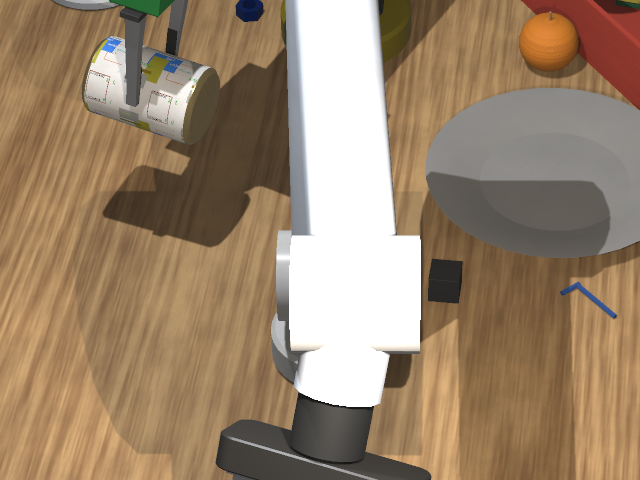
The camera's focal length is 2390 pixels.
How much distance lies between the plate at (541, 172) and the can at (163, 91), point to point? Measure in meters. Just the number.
0.41
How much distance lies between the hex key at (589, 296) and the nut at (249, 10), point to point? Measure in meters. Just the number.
0.54
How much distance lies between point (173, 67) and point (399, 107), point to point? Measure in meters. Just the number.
0.34
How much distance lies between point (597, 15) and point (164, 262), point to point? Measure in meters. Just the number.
0.52
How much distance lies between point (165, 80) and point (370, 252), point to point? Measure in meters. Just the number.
0.62
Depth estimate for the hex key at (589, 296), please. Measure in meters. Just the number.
2.22
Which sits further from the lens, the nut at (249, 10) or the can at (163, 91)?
nut
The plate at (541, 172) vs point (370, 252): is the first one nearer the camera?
No
